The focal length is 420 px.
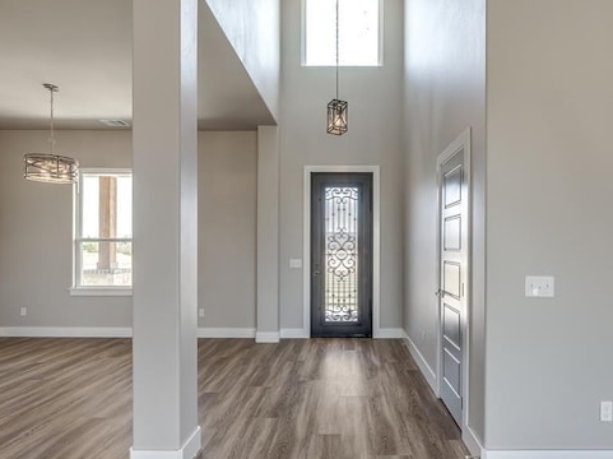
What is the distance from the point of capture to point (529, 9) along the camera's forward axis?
2.45 metres

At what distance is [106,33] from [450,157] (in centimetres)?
296

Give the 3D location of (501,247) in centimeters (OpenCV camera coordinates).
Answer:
(115, 11, 240)

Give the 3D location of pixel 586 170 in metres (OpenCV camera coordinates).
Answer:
(1.66, -0.35, 2.39)

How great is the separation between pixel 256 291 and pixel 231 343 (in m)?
0.81

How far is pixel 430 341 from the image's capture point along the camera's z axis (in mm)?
4152

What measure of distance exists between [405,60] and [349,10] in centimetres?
130

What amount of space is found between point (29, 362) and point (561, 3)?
6103 millimetres

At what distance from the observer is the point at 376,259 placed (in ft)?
20.2

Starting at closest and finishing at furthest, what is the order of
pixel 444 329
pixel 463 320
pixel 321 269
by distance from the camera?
1. pixel 463 320
2. pixel 444 329
3. pixel 321 269

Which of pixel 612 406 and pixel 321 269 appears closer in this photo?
pixel 612 406

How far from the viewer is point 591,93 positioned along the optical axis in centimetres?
241

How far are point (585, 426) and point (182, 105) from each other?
121 inches

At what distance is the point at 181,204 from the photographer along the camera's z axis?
2563mm

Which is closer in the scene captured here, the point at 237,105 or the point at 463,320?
the point at 463,320

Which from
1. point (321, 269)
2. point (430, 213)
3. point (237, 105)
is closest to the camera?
point (430, 213)

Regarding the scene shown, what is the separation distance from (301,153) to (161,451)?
183 inches

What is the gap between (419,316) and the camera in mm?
4782

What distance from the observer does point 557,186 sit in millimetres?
2395

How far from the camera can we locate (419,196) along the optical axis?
483cm

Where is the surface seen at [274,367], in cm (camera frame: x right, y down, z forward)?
(-35, 156, 470)

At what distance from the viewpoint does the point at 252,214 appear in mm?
6285

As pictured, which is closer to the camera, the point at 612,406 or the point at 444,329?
the point at 612,406
